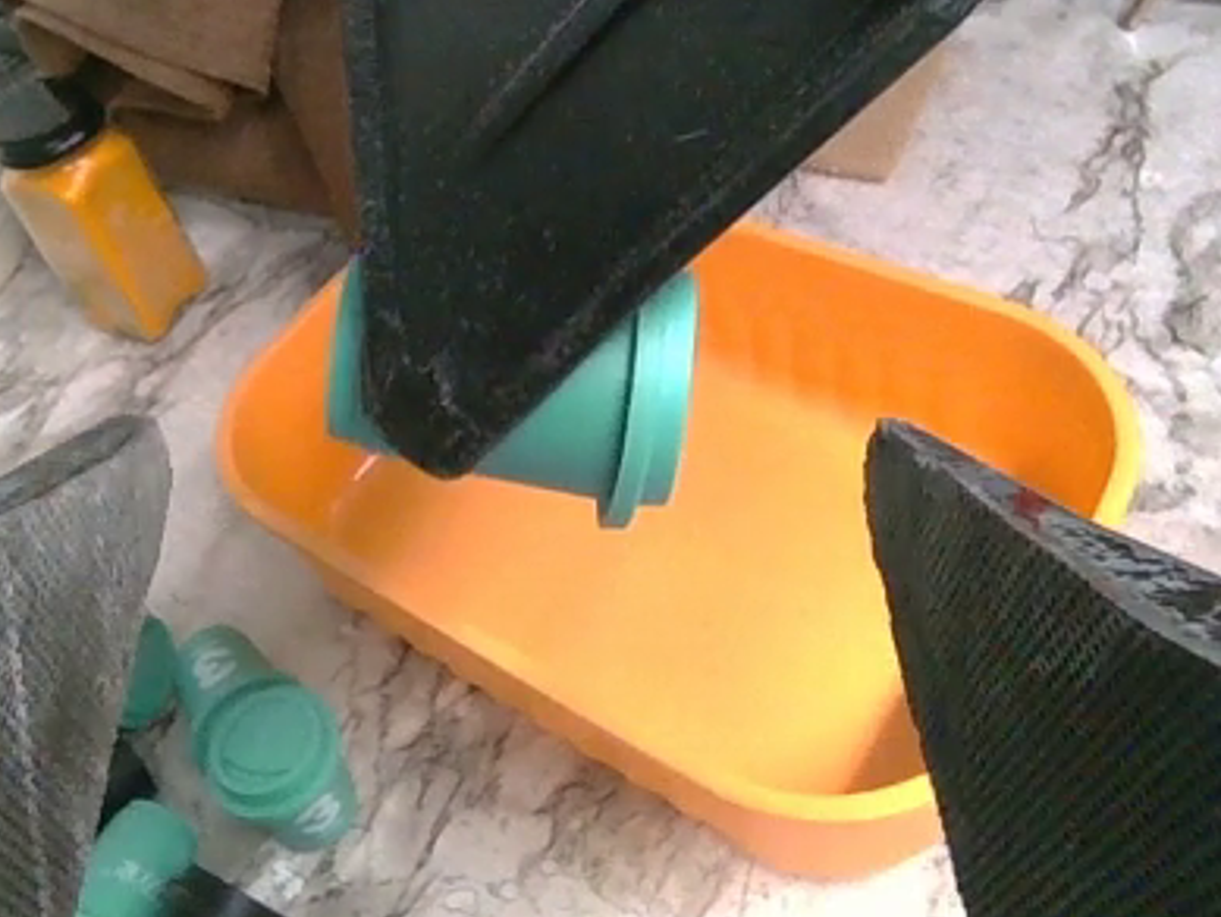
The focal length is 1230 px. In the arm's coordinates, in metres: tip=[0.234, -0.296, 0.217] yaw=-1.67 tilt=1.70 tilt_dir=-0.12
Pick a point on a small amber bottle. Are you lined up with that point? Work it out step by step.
Small amber bottle: at (80, 189)
Going straight down, the gripper lands at: (471, 444)
Gap right in the image ≈ -0.192 m
Gap up in the image ≈ 0.265 m
Image right, in the arm's axes = (cos(yaw), sin(yaw)) = (cos(-1.67), sin(-1.67)) = (-0.099, -0.995)
Image up, in the arm's axes = (-sin(yaw), cos(yaw)) = (0.995, -0.099)
Move = gap right × image right + gap up × image up = -0.192 × (-0.099, -0.995) + 0.265 × (0.995, -0.099) = (0.283, 0.165) m
New position = tip + move = (0.234, -0.296) + (0.283, 0.165) = (0.517, -0.131) m
Length of the move = √(0.283² + 0.165²) = 0.328 m
Lined up (within 0.02 m)? 0.328 ≥ 0.02, so no
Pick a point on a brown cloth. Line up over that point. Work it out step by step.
Brown cloth: at (193, 7)
Going straight down, the gripper lands at: (471, 444)
Gap right in the image ≈ -0.131 m
Gap up in the image ≈ 0.289 m
Image right, in the arm's axes = (cos(yaw), sin(yaw)) = (cos(-1.67), sin(-1.67)) = (-0.099, -0.995)
Image up, in the arm's axes = (-sin(yaw), cos(yaw)) = (0.995, -0.099)
Move = gap right × image right + gap up × image up = -0.131 × (-0.099, -0.995) + 0.289 × (0.995, -0.099) = (0.301, 0.102) m
New position = tip + move = (0.234, -0.296) + (0.301, 0.102) = (0.535, -0.194) m
Length of the move = √(0.301² + 0.102²) = 0.318 m
Lined up before the move (within 0.02 m)? 0.318 ≥ 0.02, so no
